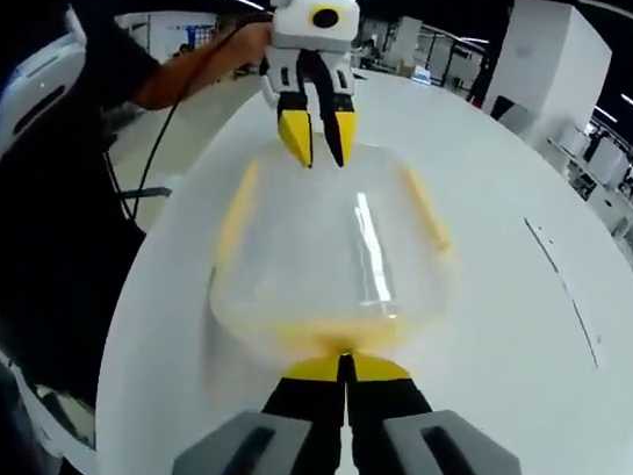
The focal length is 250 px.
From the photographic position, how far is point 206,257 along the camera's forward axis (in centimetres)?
23.0

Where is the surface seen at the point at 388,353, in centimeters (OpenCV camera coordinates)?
(5.6, 9.3, 17.3)

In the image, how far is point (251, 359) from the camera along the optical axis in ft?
0.542

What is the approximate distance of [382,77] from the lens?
50.55 inches

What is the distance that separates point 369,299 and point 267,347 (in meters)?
0.097

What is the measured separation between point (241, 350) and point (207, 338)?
31mm

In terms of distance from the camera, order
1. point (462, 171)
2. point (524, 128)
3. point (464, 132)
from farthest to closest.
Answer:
point (524, 128) → point (464, 132) → point (462, 171)

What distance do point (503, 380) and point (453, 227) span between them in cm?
20.3

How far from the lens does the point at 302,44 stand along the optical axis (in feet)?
0.597

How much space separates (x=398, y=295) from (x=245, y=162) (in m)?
0.296

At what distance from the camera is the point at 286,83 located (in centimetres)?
18.2

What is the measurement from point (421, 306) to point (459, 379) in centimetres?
7.8

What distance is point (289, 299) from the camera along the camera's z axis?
207mm

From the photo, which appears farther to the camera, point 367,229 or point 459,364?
point 367,229

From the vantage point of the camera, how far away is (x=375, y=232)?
268 millimetres

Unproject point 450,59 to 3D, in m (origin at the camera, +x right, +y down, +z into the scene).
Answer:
(2.990, -4.336, 4.051)

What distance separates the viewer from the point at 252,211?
27.4 centimetres

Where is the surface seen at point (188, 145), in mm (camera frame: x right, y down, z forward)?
(-1271, -898, 2055)

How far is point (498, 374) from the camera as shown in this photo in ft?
0.491

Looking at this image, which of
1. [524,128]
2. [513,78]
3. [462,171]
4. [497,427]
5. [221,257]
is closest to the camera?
[497,427]

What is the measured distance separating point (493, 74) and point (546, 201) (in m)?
3.272

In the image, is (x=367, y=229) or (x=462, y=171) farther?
(x=462, y=171)

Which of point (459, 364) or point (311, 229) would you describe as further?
point (311, 229)
